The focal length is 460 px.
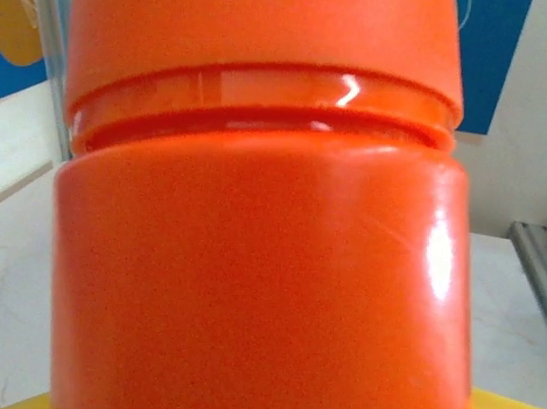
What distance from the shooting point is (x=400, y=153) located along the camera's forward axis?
0.175ft

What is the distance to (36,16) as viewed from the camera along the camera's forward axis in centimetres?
67.7

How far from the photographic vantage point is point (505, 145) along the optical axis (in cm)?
66.0

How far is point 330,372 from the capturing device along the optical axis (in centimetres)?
4.9

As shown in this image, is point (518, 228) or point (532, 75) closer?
point (532, 75)

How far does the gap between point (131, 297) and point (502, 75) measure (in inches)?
26.67

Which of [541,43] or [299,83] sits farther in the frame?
[541,43]

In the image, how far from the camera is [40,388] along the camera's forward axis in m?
0.371

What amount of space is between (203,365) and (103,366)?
13 millimetres

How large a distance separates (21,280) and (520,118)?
664 millimetres

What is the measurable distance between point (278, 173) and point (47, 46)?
2.557 feet

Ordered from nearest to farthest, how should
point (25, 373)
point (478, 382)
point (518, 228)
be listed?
point (25, 373) → point (478, 382) → point (518, 228)

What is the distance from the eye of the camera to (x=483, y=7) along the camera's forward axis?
590 mm

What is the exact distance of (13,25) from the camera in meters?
0.632

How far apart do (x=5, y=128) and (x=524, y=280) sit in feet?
2.400

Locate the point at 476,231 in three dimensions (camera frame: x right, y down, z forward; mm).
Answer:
(317, 43, 727)

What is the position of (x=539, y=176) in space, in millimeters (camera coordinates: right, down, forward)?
(380, -40, 670)

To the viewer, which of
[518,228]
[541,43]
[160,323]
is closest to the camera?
[160,323]

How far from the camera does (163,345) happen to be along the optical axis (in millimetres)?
49

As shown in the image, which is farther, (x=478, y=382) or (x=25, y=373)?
(x=478, y=382)

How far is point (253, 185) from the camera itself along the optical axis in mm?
49

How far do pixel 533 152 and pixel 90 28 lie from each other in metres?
0.715

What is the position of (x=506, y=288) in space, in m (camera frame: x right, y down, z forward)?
(0.279, 0.101, 0.554)
